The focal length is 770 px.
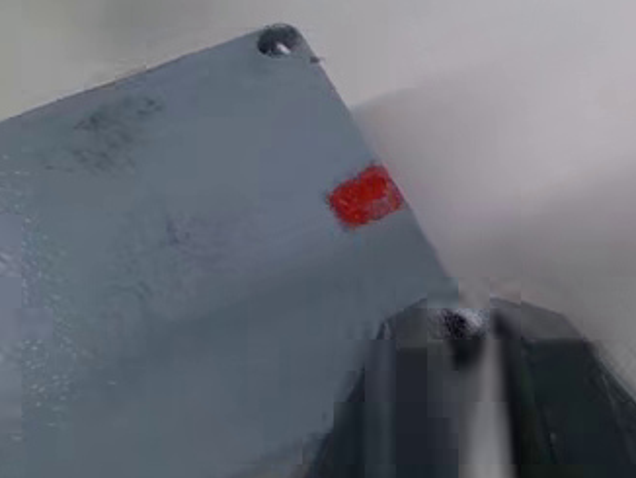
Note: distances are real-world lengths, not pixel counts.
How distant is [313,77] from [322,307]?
0.05 m

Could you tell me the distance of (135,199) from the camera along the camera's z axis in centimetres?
13.4

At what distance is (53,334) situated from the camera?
0.12 metres

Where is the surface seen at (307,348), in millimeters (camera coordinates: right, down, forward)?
(-1, 16, 114)

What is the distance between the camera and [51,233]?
132 millimetres

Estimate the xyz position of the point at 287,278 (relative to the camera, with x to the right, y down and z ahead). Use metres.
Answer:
(-0.005, 0.006, 0.122)

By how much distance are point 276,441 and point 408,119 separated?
0.12 meters

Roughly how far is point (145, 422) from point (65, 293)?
1.05 inches

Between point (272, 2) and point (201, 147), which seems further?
point (272, 2)

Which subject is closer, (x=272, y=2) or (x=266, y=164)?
(x=266, y=164)

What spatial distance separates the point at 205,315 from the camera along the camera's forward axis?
4.71 inches

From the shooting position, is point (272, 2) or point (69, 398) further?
point (272, 2)

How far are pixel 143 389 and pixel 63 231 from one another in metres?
0.03

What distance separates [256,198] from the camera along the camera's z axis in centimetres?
13.2

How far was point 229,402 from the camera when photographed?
0.11 meters

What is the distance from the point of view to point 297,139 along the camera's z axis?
139 millimetres

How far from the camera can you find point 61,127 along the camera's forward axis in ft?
0.48

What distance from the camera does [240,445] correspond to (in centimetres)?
10.7

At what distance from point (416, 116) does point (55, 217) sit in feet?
0.34

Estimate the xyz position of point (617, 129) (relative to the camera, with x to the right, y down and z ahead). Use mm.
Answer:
(79, -29, 198)

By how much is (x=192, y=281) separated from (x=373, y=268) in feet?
0.09
